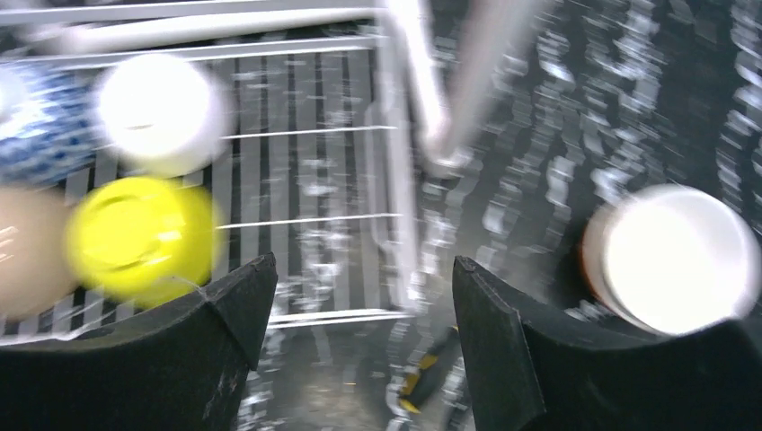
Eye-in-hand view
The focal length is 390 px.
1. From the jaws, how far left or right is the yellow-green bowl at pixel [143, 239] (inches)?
Left 6.6in.
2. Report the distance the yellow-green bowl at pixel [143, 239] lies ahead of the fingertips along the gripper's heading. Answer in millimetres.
About 94mm.
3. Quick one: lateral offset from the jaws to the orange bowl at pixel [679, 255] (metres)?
Right 0.251m.
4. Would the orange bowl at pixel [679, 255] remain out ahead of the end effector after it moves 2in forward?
Yes.
